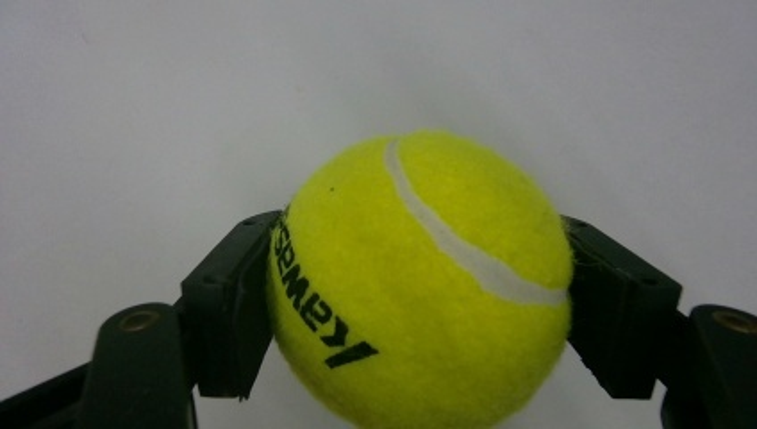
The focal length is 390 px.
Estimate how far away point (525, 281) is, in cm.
6.5
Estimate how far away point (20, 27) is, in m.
0.159
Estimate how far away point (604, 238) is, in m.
0.084
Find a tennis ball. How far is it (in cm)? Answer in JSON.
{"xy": [422, 263], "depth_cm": 6.3}
